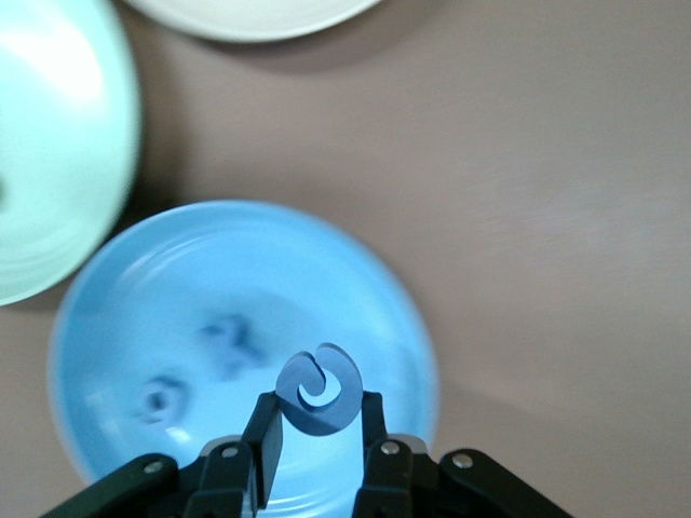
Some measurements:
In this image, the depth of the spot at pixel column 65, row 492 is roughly 27 centimetres.
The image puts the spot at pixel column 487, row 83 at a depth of 21 centimetres.
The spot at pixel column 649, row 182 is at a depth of 21 centimetres.
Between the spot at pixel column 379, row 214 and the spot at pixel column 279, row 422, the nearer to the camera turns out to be the spot at pixel column 279, row 422.
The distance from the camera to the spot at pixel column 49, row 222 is 23 centimetres.
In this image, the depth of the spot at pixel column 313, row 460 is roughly 24 centimetres.
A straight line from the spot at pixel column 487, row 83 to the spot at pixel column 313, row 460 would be 23 centimetres long.
